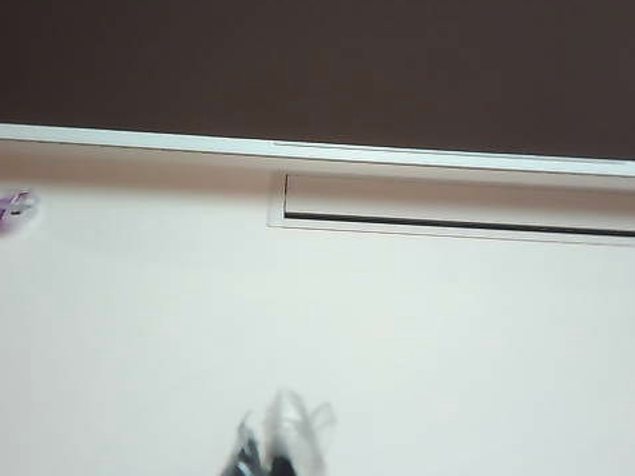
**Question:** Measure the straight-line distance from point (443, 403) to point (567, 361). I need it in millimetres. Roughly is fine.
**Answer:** 95

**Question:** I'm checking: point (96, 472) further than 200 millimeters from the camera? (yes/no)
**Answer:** yes

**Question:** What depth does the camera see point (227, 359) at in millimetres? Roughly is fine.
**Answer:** 358

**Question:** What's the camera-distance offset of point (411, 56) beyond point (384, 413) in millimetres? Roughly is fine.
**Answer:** 251

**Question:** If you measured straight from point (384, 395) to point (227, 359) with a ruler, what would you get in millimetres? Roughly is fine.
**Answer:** 93

